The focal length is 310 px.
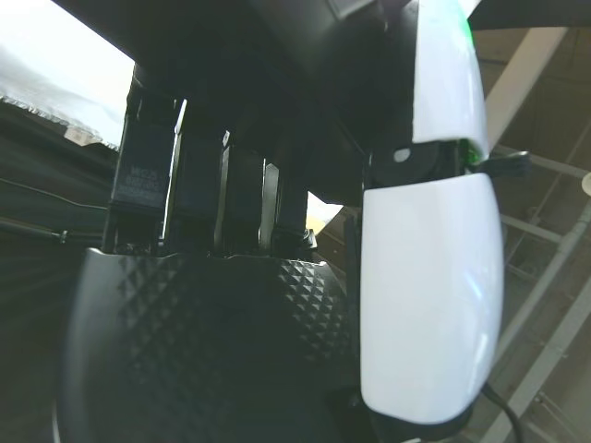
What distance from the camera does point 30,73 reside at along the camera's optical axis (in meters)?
0.343

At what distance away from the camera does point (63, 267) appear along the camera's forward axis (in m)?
0.550

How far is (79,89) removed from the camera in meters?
0.383

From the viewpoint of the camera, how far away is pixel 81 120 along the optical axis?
0.397 metres

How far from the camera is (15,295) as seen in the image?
0.469 meters

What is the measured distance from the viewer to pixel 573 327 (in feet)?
6.272

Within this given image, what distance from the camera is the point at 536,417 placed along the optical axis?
6.820 ft

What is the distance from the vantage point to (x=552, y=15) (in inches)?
34.97

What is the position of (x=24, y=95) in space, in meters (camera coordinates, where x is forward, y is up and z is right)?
(0.350, 0.176, -0.333)

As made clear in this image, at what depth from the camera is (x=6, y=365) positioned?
0.415m

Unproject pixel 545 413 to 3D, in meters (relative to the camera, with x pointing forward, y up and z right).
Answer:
(2.055, -1.180, 1.661)

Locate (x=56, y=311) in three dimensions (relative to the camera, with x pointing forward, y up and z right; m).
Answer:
(0.510, -0.116, -0.422)

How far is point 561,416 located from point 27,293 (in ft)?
9.432
